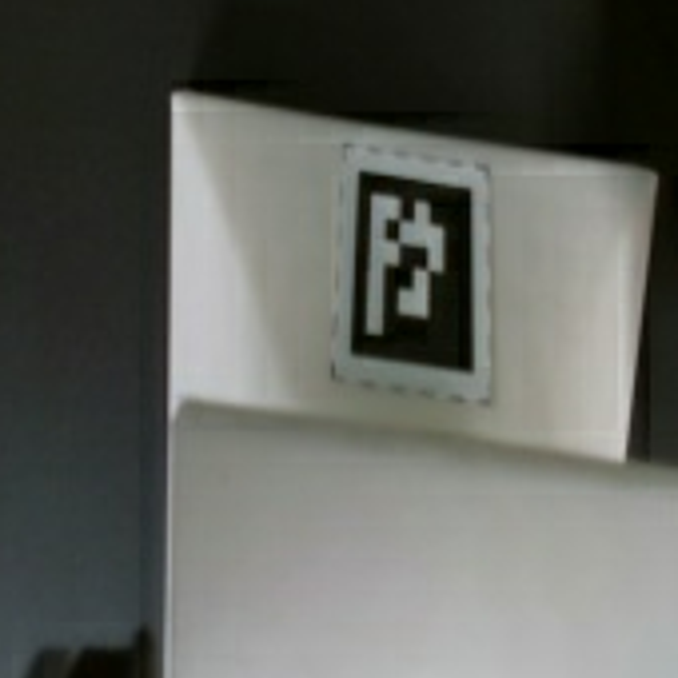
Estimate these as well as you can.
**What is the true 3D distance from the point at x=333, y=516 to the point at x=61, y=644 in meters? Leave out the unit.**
0.093

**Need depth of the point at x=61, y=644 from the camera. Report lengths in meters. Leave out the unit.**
0.134

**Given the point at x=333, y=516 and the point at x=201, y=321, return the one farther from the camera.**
point at x=201, y=321

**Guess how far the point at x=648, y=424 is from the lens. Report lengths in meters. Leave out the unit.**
0.127

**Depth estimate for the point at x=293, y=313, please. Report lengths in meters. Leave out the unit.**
0.110

